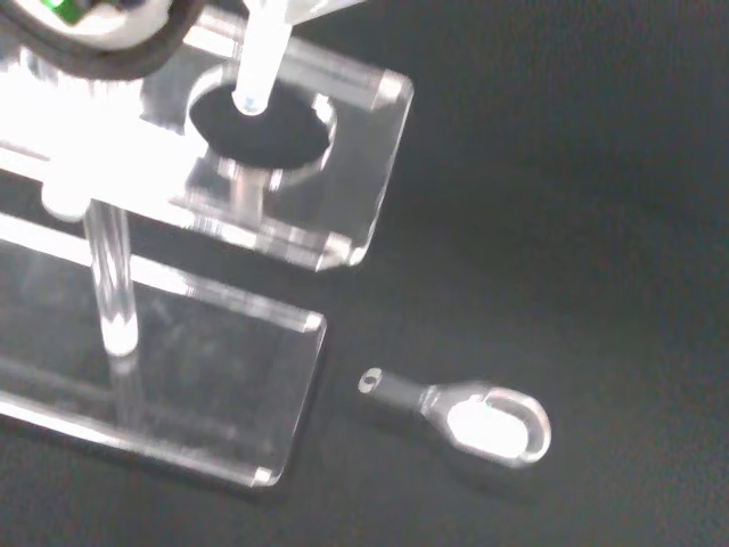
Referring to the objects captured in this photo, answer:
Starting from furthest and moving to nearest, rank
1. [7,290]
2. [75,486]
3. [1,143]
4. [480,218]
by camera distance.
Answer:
[480,218] → [7,290] → [75,486] → [1,143]

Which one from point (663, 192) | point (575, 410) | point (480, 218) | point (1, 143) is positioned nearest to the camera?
point (1, 143)

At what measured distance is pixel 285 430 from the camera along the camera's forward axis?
1.184ft

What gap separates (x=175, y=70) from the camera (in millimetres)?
223

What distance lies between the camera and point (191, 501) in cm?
33.2

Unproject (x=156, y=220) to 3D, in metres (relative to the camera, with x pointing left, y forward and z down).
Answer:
(0.124, 0.412, -0.032)

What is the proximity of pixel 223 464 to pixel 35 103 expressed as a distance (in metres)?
0.201

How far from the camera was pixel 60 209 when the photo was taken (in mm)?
227

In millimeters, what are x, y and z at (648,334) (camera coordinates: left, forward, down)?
(-182, 453, 39)

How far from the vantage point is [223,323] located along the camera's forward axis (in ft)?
1.262

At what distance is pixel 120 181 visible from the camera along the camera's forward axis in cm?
20.2

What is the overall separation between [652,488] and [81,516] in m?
0.299

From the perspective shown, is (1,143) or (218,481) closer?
(1,143)

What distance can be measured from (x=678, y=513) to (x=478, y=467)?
0.383 feet

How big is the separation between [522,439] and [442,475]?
0.051 meters

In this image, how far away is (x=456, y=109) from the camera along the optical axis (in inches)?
20.67

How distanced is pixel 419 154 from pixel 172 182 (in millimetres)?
309

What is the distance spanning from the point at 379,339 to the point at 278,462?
0.306 feet

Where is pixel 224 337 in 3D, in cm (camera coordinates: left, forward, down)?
(7.8, 38.0, 3.5)

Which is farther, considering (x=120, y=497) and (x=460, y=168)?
(x=460, y=168)

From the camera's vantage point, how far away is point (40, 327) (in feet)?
1.178

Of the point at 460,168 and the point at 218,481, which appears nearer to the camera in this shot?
the point at 218,481

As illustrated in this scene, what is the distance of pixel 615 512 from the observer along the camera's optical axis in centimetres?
38.1
